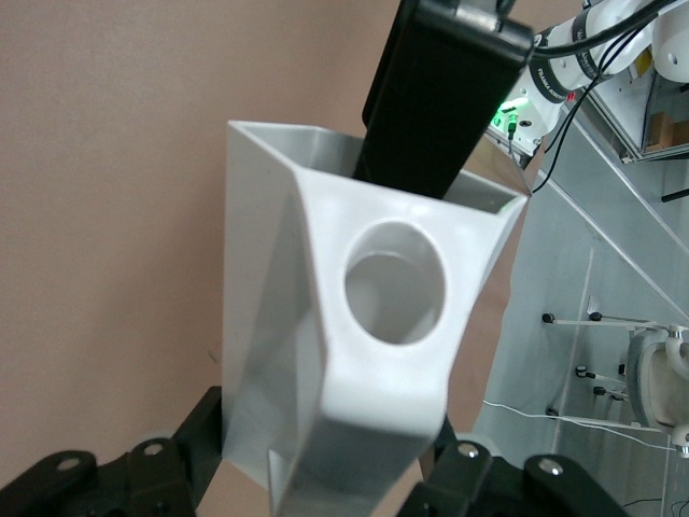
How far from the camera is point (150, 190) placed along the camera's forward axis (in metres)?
0.481

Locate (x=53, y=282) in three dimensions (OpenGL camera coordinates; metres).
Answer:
(-0.304, -0.020, -0.426)

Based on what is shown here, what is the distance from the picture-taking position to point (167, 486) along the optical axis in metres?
0.091

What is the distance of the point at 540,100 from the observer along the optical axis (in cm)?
74.8

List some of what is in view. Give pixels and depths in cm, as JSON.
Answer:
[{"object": "cup", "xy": [361, 372], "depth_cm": 9.8}]

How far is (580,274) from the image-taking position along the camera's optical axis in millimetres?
2434

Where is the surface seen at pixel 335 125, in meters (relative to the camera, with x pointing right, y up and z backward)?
(-0.019, 0.207, -0.626)

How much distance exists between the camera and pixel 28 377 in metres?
0.412

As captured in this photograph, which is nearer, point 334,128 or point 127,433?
point 127,433

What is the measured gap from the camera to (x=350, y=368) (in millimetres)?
98

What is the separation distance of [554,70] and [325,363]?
2.510 feet

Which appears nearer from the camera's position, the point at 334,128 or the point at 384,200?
the point at 384,200

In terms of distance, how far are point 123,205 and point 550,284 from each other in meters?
2.247

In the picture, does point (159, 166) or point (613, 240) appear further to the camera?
point (613, 240)

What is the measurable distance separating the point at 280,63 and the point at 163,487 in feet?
1.938

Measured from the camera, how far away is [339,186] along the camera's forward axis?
0.337ft

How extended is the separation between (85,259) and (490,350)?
26.92 inches

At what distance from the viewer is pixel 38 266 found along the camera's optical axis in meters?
0.420
